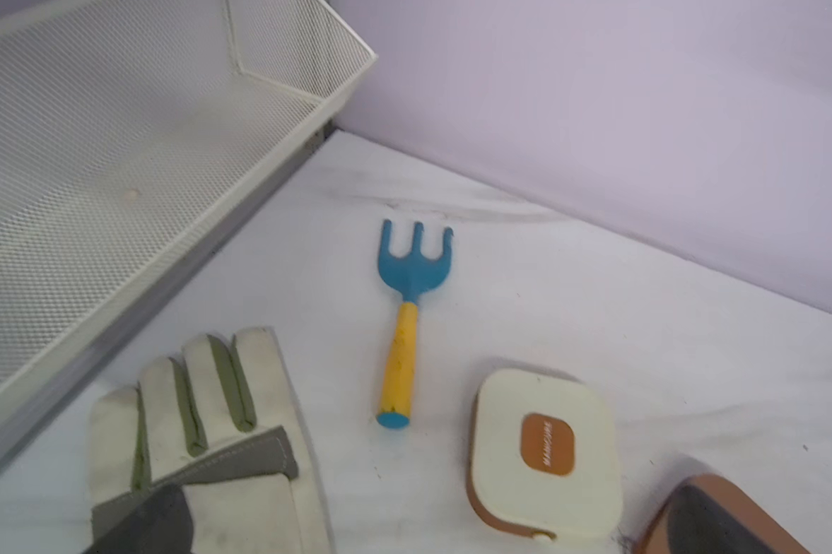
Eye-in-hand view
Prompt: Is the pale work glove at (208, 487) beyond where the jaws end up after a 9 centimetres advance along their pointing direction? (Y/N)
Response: Y

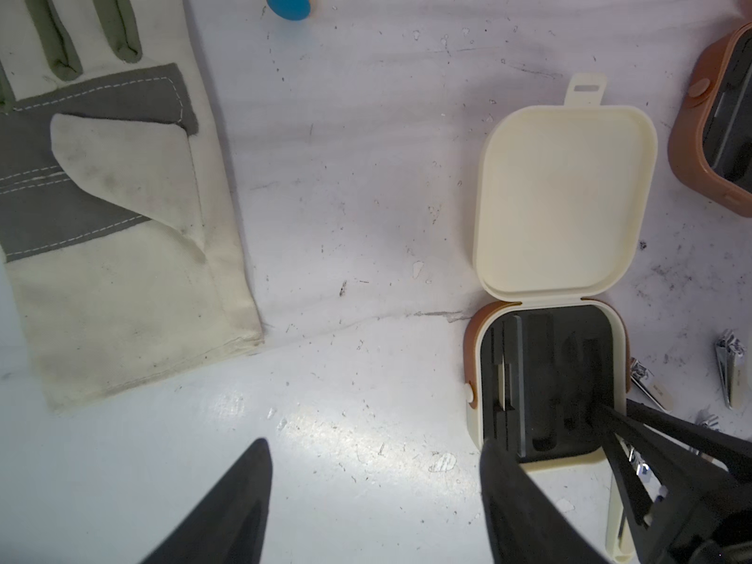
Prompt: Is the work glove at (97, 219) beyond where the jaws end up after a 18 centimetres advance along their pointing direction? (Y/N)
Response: N

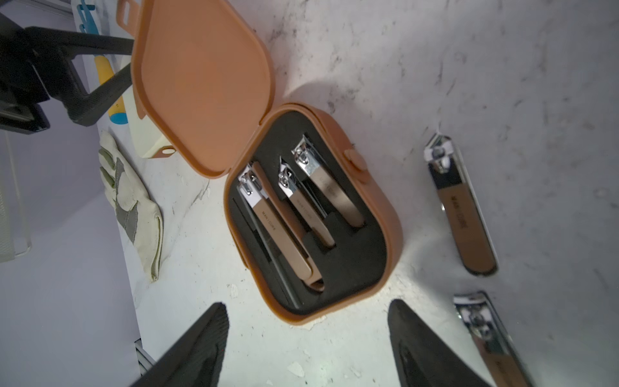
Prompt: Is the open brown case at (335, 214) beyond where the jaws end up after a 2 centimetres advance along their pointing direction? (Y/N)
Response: Y

